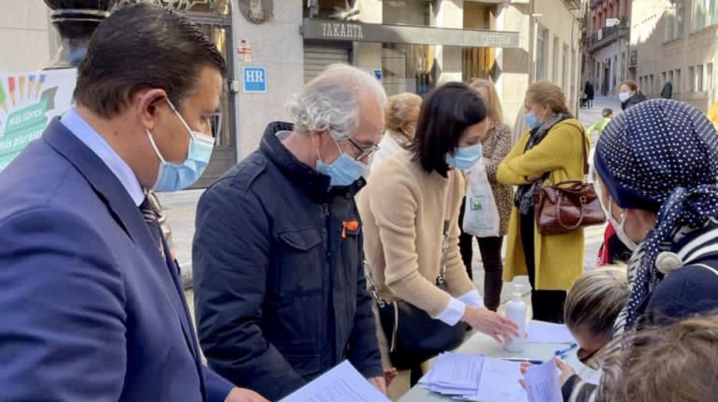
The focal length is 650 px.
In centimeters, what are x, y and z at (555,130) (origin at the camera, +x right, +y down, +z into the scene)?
(114, -41, 375)

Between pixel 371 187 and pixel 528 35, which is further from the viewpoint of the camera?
pixel 528 35

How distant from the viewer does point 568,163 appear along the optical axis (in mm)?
3746

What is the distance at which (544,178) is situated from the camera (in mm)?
3838

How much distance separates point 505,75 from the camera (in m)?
13.5

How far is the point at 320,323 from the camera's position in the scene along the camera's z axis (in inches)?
73.2

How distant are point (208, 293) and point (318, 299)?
317 millimetres

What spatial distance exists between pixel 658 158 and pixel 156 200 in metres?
1.28

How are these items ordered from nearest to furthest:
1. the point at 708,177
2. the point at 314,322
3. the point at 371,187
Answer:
the point at 708,177 → the point at 314,322 → the point at 371,187

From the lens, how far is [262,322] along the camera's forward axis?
5.94ft

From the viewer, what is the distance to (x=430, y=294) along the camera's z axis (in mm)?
2387

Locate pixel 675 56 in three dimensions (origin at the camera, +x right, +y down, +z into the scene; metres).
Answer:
(16.00, -7.29, 32.78)

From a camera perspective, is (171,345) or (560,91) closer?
(171,345)

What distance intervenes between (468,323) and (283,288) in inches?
37.3

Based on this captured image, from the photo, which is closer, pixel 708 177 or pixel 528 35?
pixel 708 177

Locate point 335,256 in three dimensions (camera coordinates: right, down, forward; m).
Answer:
(-0.07, 0.16, 1.89)

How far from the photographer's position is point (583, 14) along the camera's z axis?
99.6 feet

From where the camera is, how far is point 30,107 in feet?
10.4

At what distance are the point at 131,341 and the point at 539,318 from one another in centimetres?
326

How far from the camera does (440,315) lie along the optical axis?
240 centimetres

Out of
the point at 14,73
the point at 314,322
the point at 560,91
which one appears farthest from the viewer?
the point at 560,91

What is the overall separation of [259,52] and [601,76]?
5790cm

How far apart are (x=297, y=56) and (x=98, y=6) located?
7.92 m
